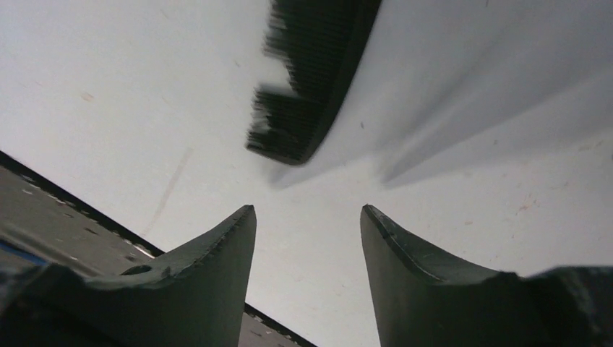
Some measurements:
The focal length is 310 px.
What is the projected distance from the fingertips to the straight black comb along the approach direction, in inches? Number only.
1.1
Is the gripper lined up with the straight black comb to within 1 in? True or false?
False.
